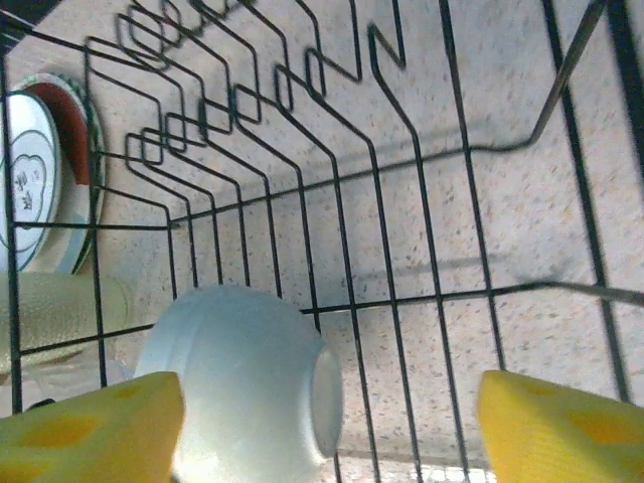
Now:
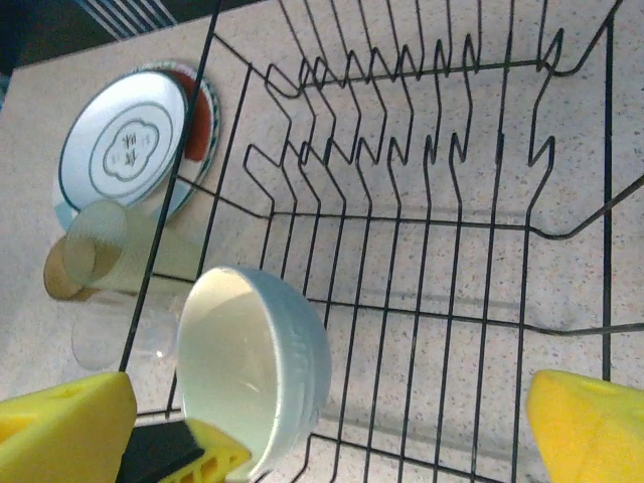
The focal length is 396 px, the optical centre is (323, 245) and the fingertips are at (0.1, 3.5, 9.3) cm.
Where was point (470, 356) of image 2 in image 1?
[440, 342]
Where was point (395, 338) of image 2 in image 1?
[347, 338]
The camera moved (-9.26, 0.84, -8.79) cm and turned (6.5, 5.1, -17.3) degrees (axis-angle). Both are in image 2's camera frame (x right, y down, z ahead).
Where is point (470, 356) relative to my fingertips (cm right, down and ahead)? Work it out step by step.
Same point in image 1: (440, 342)
Lens distortion: small
With the camera's turn undone = (440, 342) rotated by (-6.5, -5.1, 17.3) degrees = (366, 414)
Parallax in x = 366 - 470 = -104 px
Pixels from centre = 366 - 323 = 43 px
Depth = (focal length · move right - pixels from centre · move ahead) / parallax = (396 · (-9.26) - 43 · (-8.79)) / (-104) = (-3666.96 - (-377.97)) / (-104) = -3288.99 / (-104) = 31.6 cm
Right of the camera ≈ 11.8 cm
Down from the camera ≈ 9.0 cm
From the fingertips = (right, down, depth) - fingertips = (11.8, 9.0, 31.6) - (0.1, 3.5, 9.3) = (11.7, 5.5, 22.3) cm
Between the fingers? no
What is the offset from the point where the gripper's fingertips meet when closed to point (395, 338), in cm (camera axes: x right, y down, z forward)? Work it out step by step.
Same point in image 1: (347, 338)
Lens distortion: small
With the camera's turn undone = (347, 338) rotated by (-6.5, -5.1, 17.3) degrees = (276, 384)
Parallax in x = 276 - 395 = -119 px
Pixels from centre = 276 - 323 = -47 px
Depth = (focal length · move right - pixels from centre · move ahead) / parallax = (396 · (-9.26) - (-47) · (-8.79)) / (-119) = (-3666.96 - 413.13) / (-119) = -4080.09 / (-119) = 34.3 cm
Right of the camera = (x - centre x) · depth / focal length = (395 - 323) · 34.3 / 396 = 6.2 cm
Down from the camera = (y - centre y) · depth / focal length = (338 - 245) · 34.3 / 396 = 8.1 cm
From the fingertips = (right, down, depth) - fingertips = (6.2, 8.1, 34.3) - (0.1, 3.5, 9.3) = (6.1, 4.6, 25.0) cm
Between the fingers? no
